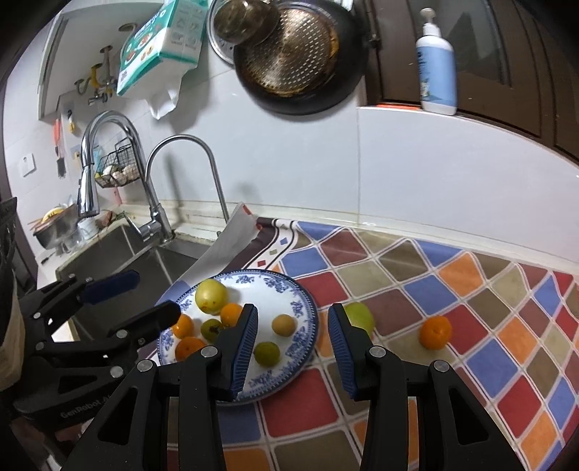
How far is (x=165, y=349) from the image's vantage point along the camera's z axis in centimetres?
23.6

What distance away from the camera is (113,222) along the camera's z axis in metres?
0.755

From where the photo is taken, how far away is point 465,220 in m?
0.287

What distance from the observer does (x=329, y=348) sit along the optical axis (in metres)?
0.239

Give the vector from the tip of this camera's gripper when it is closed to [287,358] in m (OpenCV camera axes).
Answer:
(-0.007, 0.082, 0.094)

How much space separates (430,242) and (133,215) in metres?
1.004

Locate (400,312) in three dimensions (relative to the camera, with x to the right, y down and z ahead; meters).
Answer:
(0.144, 0.084, 0.266)

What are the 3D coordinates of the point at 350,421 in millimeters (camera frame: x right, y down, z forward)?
(56, 164, 162)

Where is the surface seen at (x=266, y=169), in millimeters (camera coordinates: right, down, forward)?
(-51, -155, 413)

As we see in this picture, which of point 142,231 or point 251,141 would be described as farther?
point 142,231

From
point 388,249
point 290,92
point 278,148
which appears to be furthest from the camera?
point 278,148

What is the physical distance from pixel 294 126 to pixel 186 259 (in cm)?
36.4

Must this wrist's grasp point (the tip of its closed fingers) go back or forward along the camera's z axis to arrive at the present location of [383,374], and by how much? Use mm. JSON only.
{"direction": "back", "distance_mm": 66}

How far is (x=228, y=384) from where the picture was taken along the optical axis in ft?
0.209

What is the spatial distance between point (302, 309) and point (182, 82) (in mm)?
542

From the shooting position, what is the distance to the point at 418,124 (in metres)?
0.250

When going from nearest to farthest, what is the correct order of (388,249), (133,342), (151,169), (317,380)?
(133,342)
(317,380)
(388,249)
(151,169)

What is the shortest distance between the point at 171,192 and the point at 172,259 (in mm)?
241

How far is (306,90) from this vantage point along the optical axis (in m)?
0.262

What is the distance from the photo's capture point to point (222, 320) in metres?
0.259

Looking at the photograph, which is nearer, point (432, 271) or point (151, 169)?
point (432, 271)

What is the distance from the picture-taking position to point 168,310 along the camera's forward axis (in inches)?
4.77

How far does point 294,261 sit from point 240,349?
0.309m

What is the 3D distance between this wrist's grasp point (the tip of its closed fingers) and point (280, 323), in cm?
13.5

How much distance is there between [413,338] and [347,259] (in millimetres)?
180

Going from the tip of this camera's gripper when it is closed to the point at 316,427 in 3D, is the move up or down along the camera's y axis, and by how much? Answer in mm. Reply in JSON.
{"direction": "down", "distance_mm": 132}

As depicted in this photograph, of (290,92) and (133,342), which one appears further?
(290,92)
